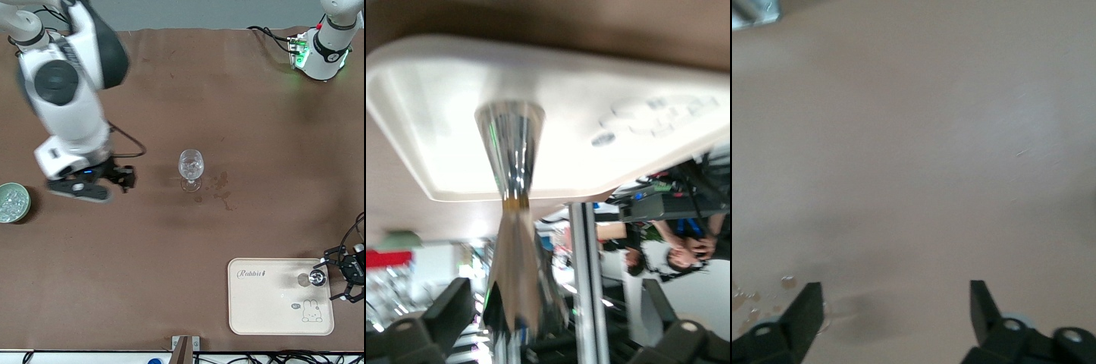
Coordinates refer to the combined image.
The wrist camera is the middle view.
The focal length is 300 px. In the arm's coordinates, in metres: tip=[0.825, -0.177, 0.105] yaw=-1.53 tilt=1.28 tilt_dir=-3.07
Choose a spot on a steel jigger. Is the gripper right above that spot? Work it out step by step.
Steel jigger: at (512, 174)
Going straight down, the gripper lands at: (540, 142)
Error right in the image ~ -0.016 m
Error up in the image ~ 0.017 m, ignoring height (the point only appears below the landing spot because of the viewpoint)
Image right, in the arm's axes = (cos(yaw), sin(yaw)) = (cos(-1.53), sin(-1.53)) = (0.041, -0.999)
Image up, in the arm's axes = (-sin(yaw), cos(yaw)) = (0.999, 0.041)
Move = error right * image right + error up * image up = -0.016 * (0.041, -0.999) + 0.017 * (0.999, 0.041) = (0.016, 0.017) m
New position = tip + move = (0.825, -0.177) + (0.016, 0.017) = (0.841, -0.160) m
Distance to move = sqrt(0.016**2 + 0.017**2) = 0.023 m
Lined up (within 0.02 m)? 0.023 >= 0.02, so no
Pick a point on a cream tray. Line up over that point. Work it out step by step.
Cream tray: at (648, 84)
Going straight down, the gripper lands at: (540, 142)
Error right in the image ~ 0.061 m
Error up in the image ~ 0.038 m
Image right, in the arm's axes = (cos(yaw), sin(yaw)) = (cos(-1.53), sin(-1.53)) = (0.041, -0.999)
Image up, in the arm's axes = (-sin(yaw), cos(yaw)) = (0.999, 0.041)
Move = error right * image right + error up * image up = 0.061 * (0.041, -0.999) + 0.038 * (0.999, 0.041) = (0.040, -0.059) m
New position = tip + move = (0.825, -0.177) + (0.040, -0.059) = (0.865, -0.236) m
Distance to move = sqrt(0.040**2 + (-0.059)**2) = 0.071 m
Lined up to begin with (within 0.02 m)? 0.071 >= 0.02, so no
